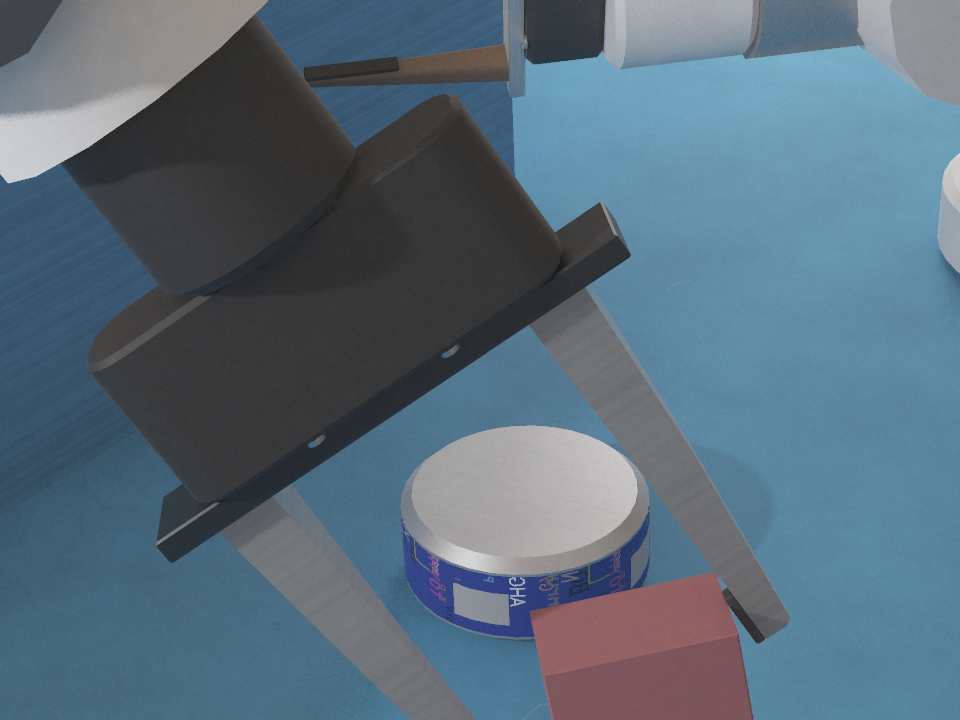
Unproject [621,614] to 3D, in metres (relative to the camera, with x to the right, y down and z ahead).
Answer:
(0.032, 0.058, 0.468)

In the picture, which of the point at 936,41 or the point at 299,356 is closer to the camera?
the point at 299,356

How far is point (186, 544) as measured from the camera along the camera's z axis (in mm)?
437

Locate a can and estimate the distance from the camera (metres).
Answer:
[522, 527], 0.684 metres

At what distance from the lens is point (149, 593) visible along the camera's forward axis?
2.359 feet

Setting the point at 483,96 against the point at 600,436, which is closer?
the point at 600,436

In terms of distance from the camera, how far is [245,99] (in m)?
0.395

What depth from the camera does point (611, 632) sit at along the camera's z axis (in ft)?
1.516

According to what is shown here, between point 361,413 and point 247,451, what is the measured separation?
0.025 metres

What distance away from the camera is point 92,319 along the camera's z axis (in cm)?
76.8

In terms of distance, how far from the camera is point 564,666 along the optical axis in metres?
0.453

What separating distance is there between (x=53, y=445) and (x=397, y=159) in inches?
15.70

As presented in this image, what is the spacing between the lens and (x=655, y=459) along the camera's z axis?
1.462 ft

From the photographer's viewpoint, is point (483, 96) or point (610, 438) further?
point (483, 96)

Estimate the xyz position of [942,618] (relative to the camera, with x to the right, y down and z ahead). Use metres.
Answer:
(0.155, 0.086, 0.690)

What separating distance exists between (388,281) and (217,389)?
42 millimetres

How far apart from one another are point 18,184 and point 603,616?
33.5cm

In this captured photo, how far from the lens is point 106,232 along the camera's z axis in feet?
2.493
